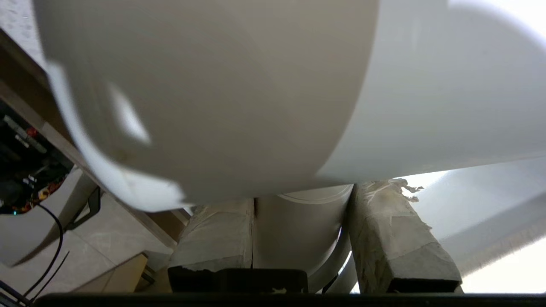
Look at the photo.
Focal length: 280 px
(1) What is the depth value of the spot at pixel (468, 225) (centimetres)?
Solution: 27.4 centimeters
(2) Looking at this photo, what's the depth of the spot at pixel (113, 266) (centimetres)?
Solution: 102.7 centimeters
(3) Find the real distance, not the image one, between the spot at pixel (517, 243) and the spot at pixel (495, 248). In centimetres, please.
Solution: 1.7 centimeters
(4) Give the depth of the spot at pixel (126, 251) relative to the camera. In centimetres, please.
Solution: 100.4 centimeters
